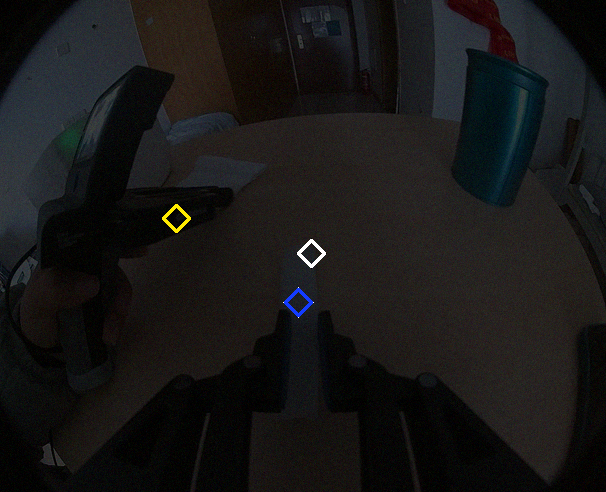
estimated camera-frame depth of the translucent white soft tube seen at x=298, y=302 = 14 cm
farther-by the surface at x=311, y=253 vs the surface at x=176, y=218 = 5 cm
